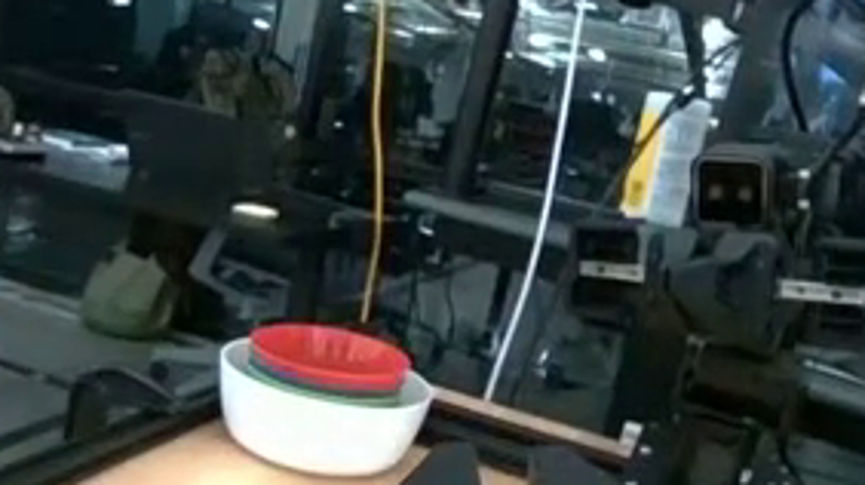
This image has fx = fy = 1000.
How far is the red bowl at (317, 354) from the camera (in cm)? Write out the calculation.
Real size ~ 11.8 cm
Edges: (251, 342), (405, 373)
Apparent size = sqrt((405 - 251)**2 + (373 - 342)**2) = 157 px
Distance = focal length * real size / apparent size = 1000 * 11.8 / 157 = 75.2 cm
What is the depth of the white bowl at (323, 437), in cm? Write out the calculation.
Real size ~ 13.9 cm
Edges: (223, 397), (416, 432)
Apparent size = sqrt((416 - 223)**2 + (432 - 397)**2) = 196 px
Distance = focal length * real size / apparent size = 1000 * 13.9 / 196 = 70.9 cm
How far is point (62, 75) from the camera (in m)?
4.11
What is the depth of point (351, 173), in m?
3.46
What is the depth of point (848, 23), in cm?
127.8
